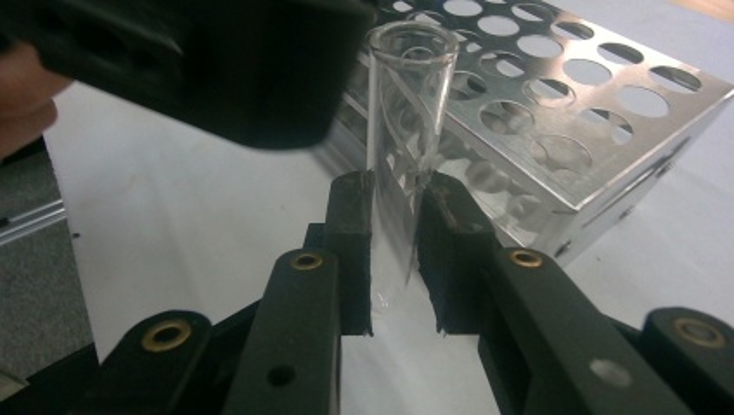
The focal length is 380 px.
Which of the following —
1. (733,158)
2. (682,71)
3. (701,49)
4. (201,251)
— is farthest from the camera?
(701,49)

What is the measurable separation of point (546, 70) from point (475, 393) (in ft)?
0.428

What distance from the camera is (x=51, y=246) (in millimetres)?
974

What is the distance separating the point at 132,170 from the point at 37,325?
3.012ft

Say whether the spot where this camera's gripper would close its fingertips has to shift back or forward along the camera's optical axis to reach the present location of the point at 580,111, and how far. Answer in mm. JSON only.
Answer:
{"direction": "forward", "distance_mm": 21}

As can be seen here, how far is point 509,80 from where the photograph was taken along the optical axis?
145 mm

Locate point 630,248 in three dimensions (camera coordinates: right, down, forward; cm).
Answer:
(13.0, 2.0, 18.3)

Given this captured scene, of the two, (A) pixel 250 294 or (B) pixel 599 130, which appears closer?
(B) pixel 599 130

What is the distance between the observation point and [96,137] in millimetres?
244

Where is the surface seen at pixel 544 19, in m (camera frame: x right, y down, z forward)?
(0.084, -0.088, 0.176)

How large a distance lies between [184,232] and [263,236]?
42 mm

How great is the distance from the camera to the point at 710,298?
0.167m

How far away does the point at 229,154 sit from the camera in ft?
0.755

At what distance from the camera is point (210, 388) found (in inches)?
2.23

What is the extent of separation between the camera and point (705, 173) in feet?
0.693

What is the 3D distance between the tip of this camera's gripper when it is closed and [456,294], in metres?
0.036

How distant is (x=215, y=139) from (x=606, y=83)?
0.694ft

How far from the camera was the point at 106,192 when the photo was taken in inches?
8.42

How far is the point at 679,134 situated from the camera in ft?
0.420

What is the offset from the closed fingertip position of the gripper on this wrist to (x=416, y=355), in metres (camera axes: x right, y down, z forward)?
(0.012, 0.055, 0.043)

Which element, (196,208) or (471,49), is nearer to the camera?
(471,49)

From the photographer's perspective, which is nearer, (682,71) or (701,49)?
(682,71)

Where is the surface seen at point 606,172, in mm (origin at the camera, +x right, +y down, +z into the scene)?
(74, -11, 116)

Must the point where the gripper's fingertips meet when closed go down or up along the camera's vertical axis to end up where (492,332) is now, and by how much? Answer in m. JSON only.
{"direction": "down", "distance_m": 0.019}

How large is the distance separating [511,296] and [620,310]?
13.4 centimetres

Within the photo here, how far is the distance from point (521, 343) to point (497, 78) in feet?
0.380

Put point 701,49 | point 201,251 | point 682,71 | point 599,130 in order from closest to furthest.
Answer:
1. point 599,130
2. point 682,71
3. point 201,251
4. point 701,49
